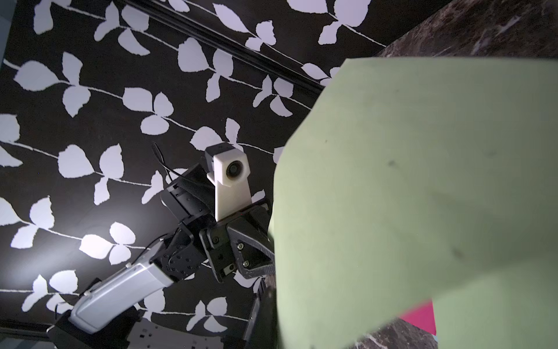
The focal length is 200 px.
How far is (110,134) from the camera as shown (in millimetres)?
625

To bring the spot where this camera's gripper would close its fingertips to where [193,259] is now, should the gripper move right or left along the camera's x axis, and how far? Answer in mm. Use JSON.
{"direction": "left", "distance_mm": 118}

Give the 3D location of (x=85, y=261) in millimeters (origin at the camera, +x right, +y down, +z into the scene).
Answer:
(-629, 253, 644)

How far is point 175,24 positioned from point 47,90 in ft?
1.37

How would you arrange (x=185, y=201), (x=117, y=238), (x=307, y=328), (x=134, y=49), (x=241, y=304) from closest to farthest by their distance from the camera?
(x=307, y=328), (x=185, y=201), (x=134, y=49), (x=117, y=238), (x=241, y=304)

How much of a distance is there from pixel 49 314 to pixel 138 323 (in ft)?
1.86

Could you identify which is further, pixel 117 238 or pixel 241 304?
pixel 241 304

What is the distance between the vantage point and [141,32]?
614 millimetres

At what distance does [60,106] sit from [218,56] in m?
0.50

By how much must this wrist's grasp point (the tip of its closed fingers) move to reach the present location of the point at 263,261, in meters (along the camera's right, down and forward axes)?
(-0.014, 0.031, 0.113)

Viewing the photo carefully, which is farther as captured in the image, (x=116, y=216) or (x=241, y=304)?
(x=241, y=304)

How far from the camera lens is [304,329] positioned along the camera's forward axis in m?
0.08

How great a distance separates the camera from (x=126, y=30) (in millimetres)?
606

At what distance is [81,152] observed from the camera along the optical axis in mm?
612

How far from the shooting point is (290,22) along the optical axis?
1.594 feet

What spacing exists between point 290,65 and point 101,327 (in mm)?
762

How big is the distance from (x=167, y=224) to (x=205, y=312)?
35.3 cm

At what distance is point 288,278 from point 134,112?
2.476 ft

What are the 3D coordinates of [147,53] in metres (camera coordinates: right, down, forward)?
(-0.412, -0.376, 0.624)

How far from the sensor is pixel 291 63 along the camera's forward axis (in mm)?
652

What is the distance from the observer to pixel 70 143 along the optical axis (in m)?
0.60

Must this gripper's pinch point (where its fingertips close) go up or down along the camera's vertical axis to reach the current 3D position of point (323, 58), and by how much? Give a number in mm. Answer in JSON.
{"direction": "up", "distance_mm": 380}

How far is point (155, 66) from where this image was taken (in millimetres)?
633

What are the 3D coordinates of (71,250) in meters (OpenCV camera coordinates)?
(-0.662, 0.215, 0.632)

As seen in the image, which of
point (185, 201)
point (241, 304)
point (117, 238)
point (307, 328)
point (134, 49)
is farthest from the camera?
point (241, 304)

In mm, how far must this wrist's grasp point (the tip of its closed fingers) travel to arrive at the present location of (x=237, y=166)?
143
